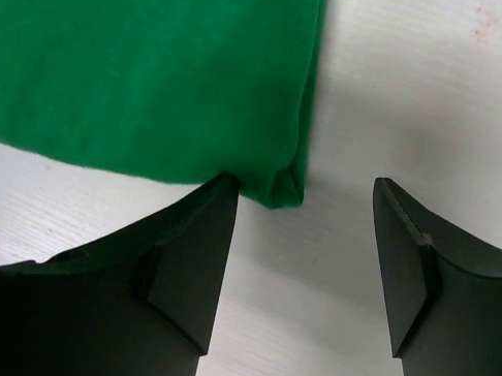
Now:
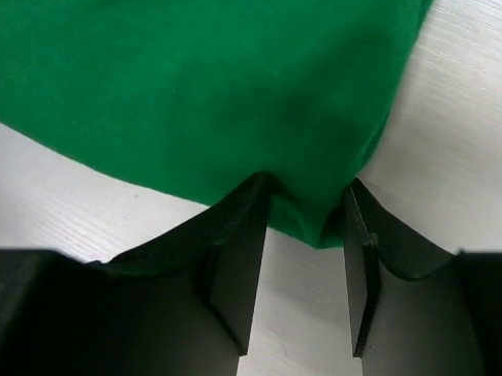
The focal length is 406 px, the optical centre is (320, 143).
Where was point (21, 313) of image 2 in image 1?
on the gripper
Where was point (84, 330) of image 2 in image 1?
on the gripper
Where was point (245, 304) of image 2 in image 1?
on the gripper
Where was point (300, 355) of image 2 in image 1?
hidden
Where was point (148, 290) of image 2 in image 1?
on the gripper
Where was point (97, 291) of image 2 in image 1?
on the gripper
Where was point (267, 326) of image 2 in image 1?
hidden
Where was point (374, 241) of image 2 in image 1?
on the gripper
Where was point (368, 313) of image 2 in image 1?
on the gripper
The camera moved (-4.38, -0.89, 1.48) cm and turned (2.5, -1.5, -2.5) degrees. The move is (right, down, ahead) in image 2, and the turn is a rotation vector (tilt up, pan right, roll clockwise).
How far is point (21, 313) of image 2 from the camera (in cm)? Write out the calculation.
In image 1: it moves with the camera, so can't triangulate
Depth by eye ≈ 3.4 cm
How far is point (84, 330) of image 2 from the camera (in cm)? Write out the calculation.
In image 1: it moves with the camera, so can't triangulate
Depth by eye ≈ 4.3 cm
